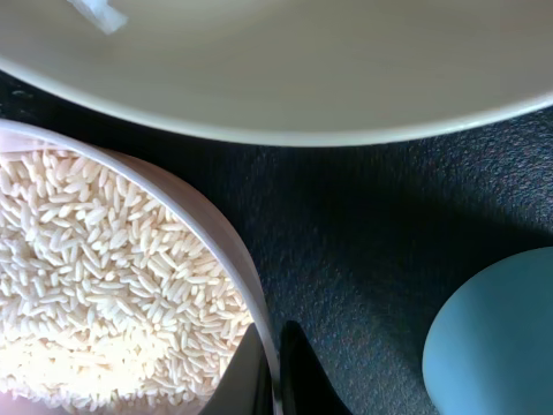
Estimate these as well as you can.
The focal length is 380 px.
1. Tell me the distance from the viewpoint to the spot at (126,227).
about 9.9 centimetres
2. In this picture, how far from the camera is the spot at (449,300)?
about 11.7 centimetres
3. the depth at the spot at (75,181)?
about 9.4 centimetres
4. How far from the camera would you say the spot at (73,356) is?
about 11.0 centimetres
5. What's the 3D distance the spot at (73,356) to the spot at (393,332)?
about 9.9 centimetres
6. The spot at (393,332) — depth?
about 12.2 centimetres
